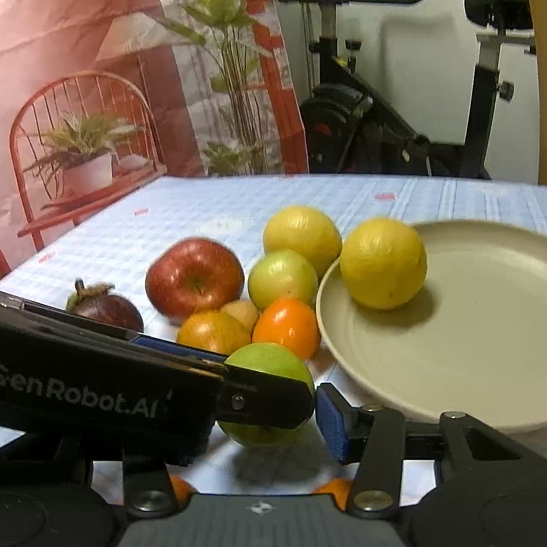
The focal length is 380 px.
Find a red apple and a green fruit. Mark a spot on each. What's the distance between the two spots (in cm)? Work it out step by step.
Red apple: at (197, 277), depth ≈ 24.5 cm
Green fruit: at (282, 274), depth ≈ 23.3 cm
Offset in the image plane ≈ 5.4 cm
Depth offset = 24.5 − 23.3 = 1.2 cm
Distance = √(offset in the image plane² + depth offset²) = √(5.4² + 1.2²) = 5.5 cm
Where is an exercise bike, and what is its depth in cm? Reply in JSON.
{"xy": [355, 132], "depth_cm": 112.3}
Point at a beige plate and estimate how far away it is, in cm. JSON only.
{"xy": [512, 336], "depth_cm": 18.8}
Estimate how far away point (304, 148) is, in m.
1.25
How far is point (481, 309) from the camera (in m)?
0.21
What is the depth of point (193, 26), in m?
0.88
